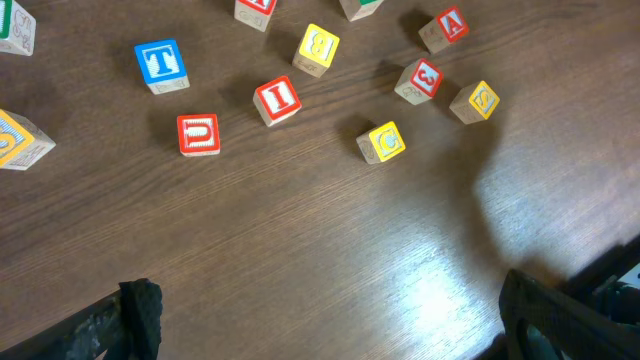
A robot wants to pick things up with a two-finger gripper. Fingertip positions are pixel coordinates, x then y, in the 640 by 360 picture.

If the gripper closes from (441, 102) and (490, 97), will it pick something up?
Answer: Yes

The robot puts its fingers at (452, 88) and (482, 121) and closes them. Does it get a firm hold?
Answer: Yes

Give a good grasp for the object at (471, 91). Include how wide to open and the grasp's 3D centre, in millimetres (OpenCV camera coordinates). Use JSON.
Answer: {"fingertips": [[445, 86], [484, 131]], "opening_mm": 70, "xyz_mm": [160, -79, 360]}

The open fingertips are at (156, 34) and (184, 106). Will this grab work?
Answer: Yes

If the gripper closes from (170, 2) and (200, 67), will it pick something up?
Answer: No

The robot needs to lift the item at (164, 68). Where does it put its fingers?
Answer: [[132, 79], [197, 64]]

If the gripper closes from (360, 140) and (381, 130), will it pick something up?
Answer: No

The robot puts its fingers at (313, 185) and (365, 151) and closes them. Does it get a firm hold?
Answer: No

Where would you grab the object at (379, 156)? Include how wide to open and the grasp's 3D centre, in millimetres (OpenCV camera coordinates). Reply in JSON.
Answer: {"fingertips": [[360, 122], [390, 164]], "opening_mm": 53, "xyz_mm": [56, -37, 328]}

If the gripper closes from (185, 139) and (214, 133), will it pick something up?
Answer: No

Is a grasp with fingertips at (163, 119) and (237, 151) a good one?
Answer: Yes

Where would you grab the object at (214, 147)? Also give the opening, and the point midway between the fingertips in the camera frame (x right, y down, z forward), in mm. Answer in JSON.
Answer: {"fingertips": [[168, 138], [230, 137]], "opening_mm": 51, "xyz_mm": [-104, -36, 279]}

